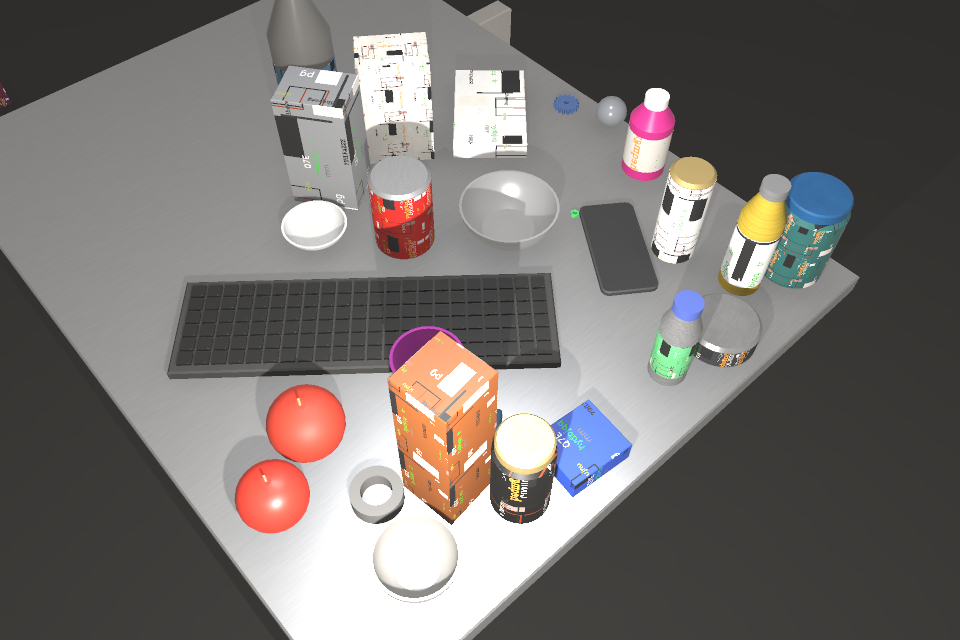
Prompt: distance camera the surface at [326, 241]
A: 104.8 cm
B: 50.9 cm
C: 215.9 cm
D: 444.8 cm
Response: A

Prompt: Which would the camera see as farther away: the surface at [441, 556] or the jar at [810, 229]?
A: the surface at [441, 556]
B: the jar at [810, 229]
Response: B

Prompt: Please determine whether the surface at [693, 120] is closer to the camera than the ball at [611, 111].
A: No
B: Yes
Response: A

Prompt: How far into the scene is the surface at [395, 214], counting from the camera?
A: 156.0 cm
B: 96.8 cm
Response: B

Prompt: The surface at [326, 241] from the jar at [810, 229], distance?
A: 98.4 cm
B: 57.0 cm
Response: B

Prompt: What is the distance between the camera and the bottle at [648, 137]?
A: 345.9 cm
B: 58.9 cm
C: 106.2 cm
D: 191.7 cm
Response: C

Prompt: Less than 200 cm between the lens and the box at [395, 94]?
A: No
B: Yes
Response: B

